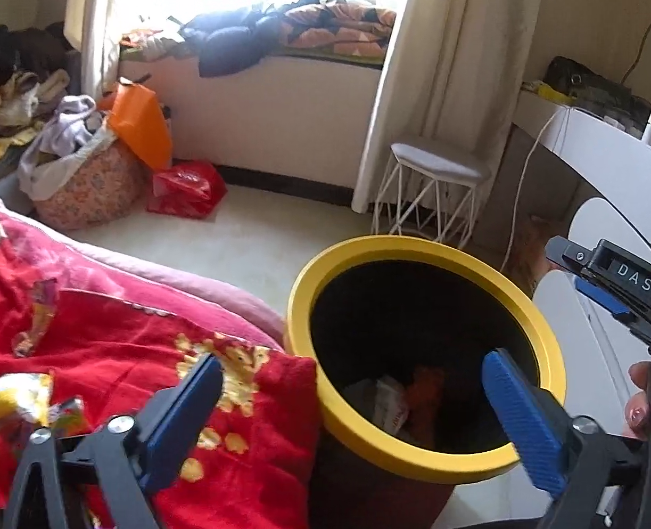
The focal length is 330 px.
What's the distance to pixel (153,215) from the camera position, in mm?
1299 mm from the camera.
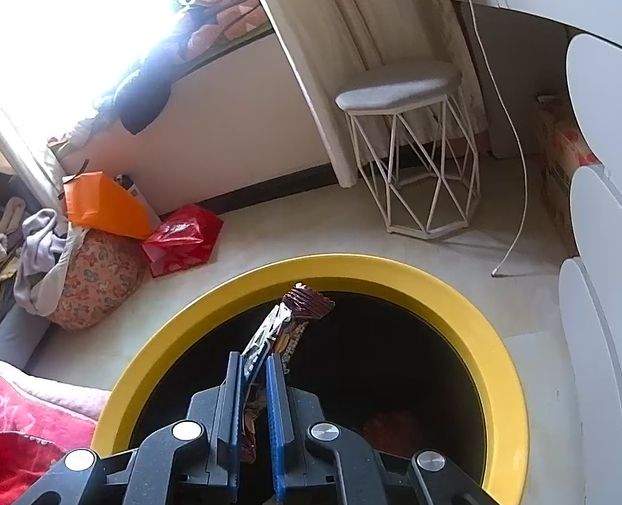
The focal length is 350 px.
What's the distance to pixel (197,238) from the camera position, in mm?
1351 mm from the camera.
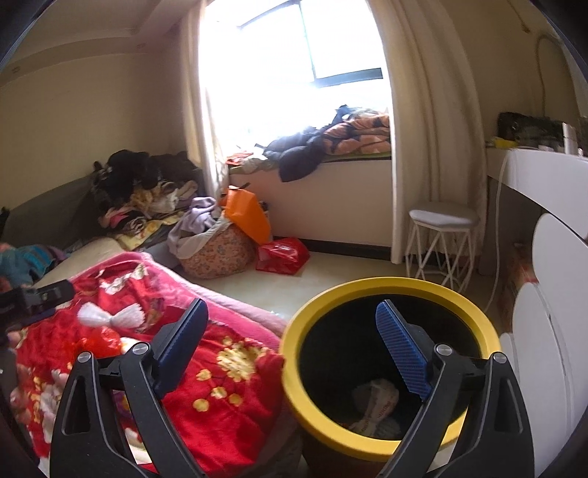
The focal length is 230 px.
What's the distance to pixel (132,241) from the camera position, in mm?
1387 mm from the camera.
